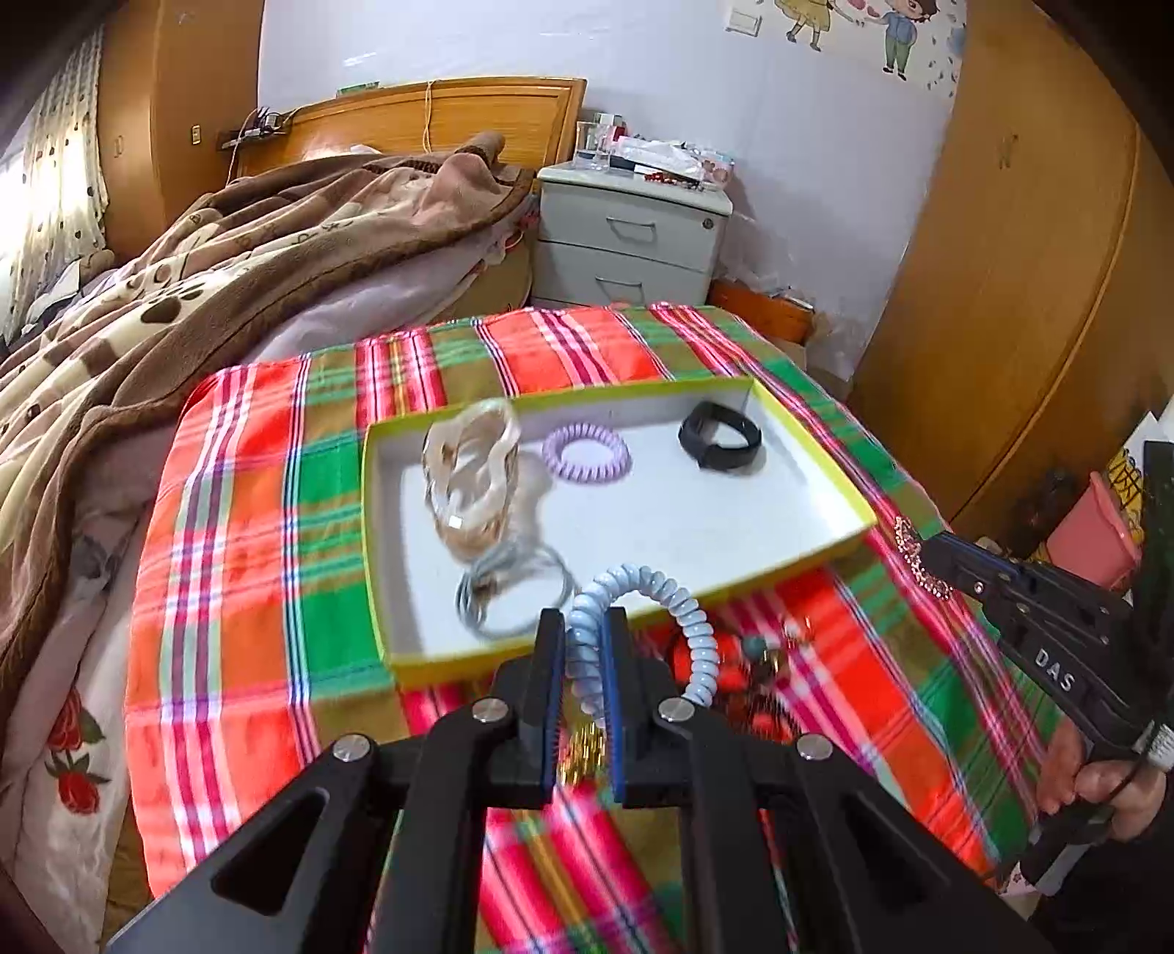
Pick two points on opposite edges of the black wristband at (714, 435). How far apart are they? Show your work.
Physical size ≈ 5.2 cm
Endpoints: (687, 416), (750, 461)
Apparent size = √((750 - 687)² + (461 - 416)²) = 77 px
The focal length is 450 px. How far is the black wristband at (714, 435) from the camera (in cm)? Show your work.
Depth = focal length · physical size / apparent size = 450 · 5.2 / 77 = 30.4 cm
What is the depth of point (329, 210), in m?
0.759
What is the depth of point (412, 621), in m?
0.195
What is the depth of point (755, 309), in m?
1.057
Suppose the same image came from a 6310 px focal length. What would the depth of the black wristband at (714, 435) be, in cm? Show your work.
Depth = focal length · physical size / apparent size = 6310 · 5.2 / 77 = 426.1 cm
